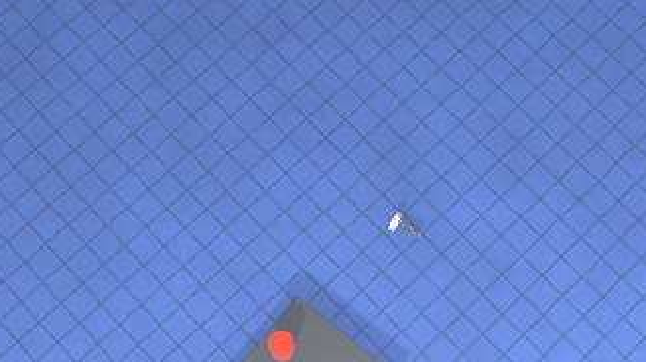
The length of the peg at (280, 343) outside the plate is 0.03 m.
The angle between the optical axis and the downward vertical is 16°.
